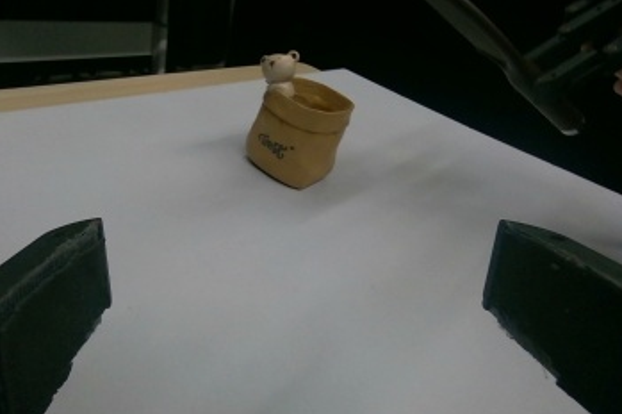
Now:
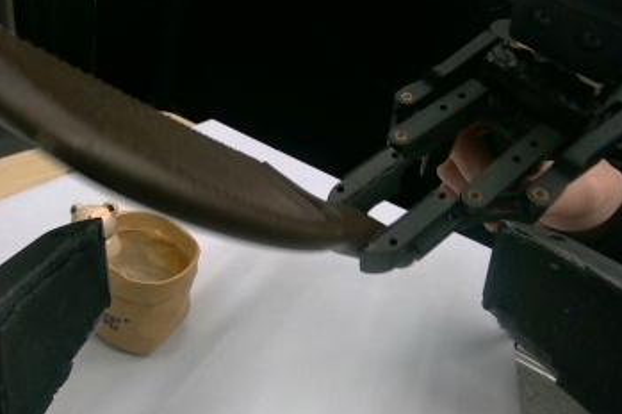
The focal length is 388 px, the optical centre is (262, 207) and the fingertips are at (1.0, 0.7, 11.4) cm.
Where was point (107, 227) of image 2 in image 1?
[286, 72]
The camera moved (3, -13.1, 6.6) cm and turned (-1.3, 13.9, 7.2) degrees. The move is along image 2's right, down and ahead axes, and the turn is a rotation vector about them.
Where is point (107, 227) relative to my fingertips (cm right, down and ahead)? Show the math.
In image 1: (286, 72)
Lens distortion: small
Corrected for the turn = (286, 72) rotated by (1.3, -13.9, -7.2) degrees = (173, 63)
Parallax in y = 63 − 227 = -164 px
Pixels from centre = 63 − 207 = -144 px
Depth = (focal length × move down − pixels from centre × move ahead) / parallax = (388 × (-13.1) − (-144) × 6.6) / (-164) = (-5082.8 − (-950.4)) / (-164) = -4132.4 / (-164) = 25.2 cm
Right of the camera = (x − centre x) × depth / focal length = (107 − 262) × 25.2 / 388 = -10.1 cm
Down from the camera = (y − centre y) × depth / focal length = (227 − 207) × 25.2 / 388 = 1.3 cm
Offset = (right, down, depth) − fingertips = (-10.1, 1.3, 25.2) − (1.0, 0.7, 11.4) = (-11.1, 0.6, 13.8) cm
Would closing now pinch that exact spot? no
